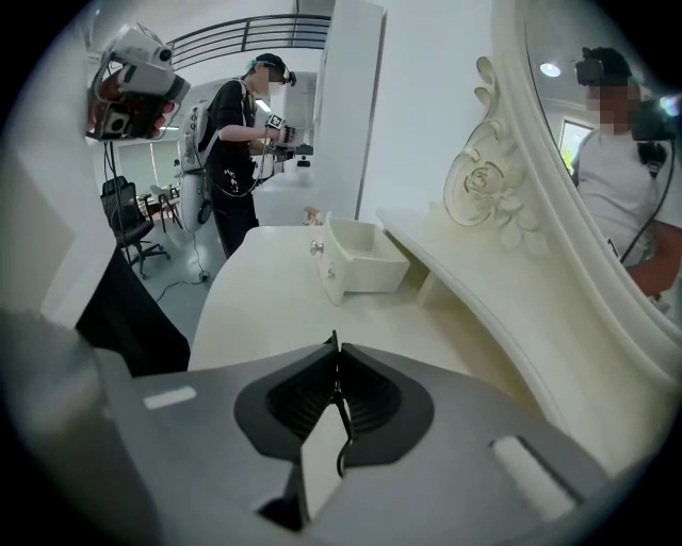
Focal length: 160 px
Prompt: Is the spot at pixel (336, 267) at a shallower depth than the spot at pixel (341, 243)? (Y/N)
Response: Y

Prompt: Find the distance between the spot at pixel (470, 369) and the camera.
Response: 16.7 cm

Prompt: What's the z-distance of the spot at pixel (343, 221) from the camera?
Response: 32.2 cm

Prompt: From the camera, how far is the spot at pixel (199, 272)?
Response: 136.5 cm

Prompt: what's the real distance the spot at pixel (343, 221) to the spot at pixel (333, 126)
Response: 74.7 cm

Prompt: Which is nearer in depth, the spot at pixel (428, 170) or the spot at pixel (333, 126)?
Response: the spot at pixel (428, 170)

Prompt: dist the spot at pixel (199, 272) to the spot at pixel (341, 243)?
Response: 179.4 cm

